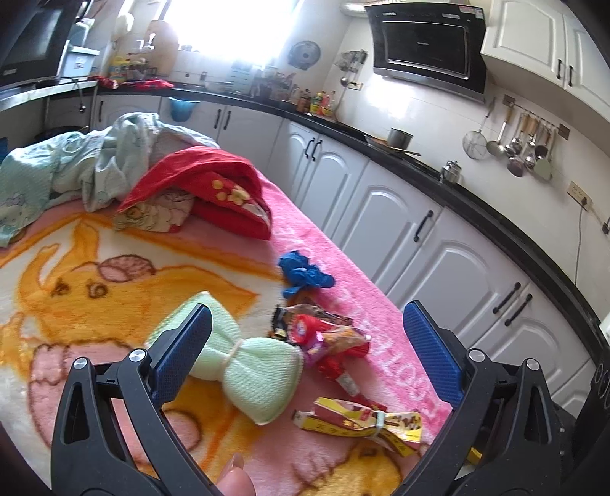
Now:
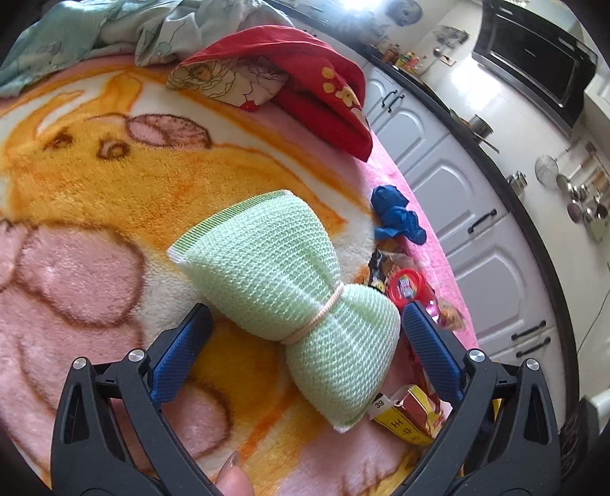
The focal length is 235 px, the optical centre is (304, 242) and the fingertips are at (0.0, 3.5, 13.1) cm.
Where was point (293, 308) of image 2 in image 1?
[211, 359]
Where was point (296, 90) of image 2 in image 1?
[203, 202]
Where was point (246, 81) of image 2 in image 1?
[165, 210]
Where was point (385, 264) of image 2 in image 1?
[286, 316]
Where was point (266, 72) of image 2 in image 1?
[178, 195]
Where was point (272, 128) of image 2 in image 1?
[194, 241]
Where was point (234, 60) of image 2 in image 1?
[152, 197]
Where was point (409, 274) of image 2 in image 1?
[302, 319]
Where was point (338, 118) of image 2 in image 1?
[238, 214]
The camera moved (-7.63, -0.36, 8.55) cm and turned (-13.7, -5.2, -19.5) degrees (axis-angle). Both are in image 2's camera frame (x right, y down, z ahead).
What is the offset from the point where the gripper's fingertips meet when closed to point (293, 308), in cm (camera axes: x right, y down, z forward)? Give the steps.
Match in image 1: (211, 359)
Lens distortion: too large to triangulate
Depth ≈ 10.1 cm
Right of the camera = (x - centre x) · depth / focal length = (293 - 304) · 10.1 / 235 = -0.5 cm
Down from the camera = (y - centre y) · depth / focal length = (308 - 242) · 10.1 / 235 = 2.8 cm
From the fingertips = (right, down, depth) - fingertips = (-0.5, 2.8, 10.1) - (0.0, 3.5, 13.1) = (-0.5, -0.7, -3.0) cm
Between the fingers? maybe
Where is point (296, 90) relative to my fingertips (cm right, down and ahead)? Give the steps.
Match in image 1: (203, 202)
Lens distortion: too large to triangulate
Depth ≈ 24.4 cm
Right of the camera ≈ -1.1 cm
Down from the camera ≈ -18.6 cm
From the fingertips = (right, down, depth) - fingertips = (-1.1, -18.6, 24.4) - (0.0, 3.5, 13.1) = (-1.1, -22.1, 11.3) cm
Between the fingers? no
